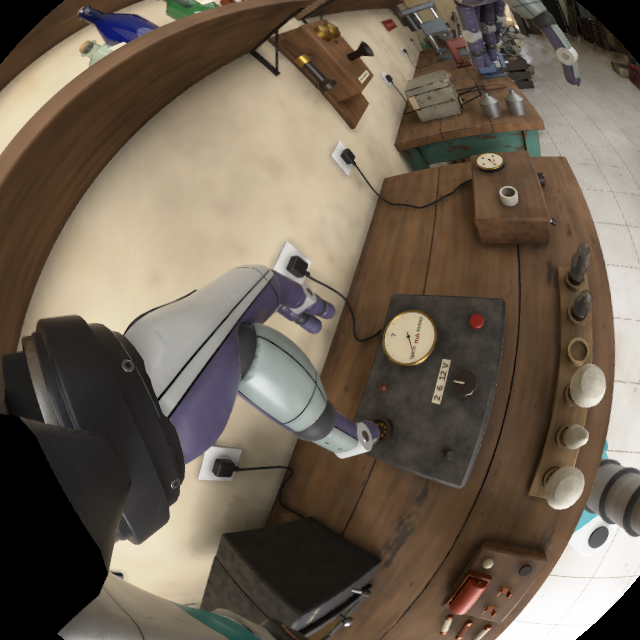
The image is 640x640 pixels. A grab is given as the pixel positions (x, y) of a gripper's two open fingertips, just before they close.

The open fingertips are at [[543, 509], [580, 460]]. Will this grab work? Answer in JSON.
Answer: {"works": true}

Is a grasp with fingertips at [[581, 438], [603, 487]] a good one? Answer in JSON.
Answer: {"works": false, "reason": "misses"}

